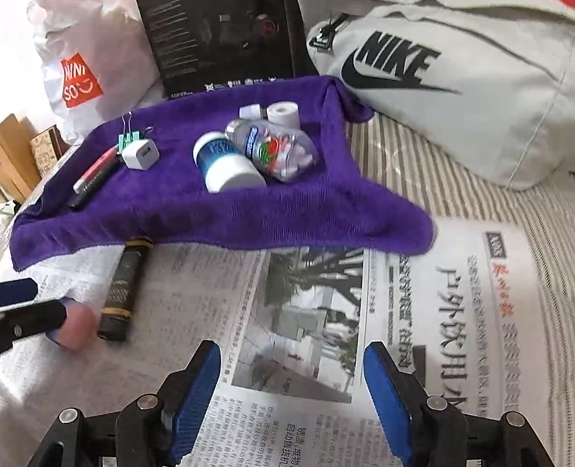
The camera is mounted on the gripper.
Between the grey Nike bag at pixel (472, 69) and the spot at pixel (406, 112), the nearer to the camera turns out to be the grey Nike bag at pixel (472, 69).
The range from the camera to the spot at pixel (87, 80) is 0.294 m.
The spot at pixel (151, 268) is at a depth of 0.184 m.
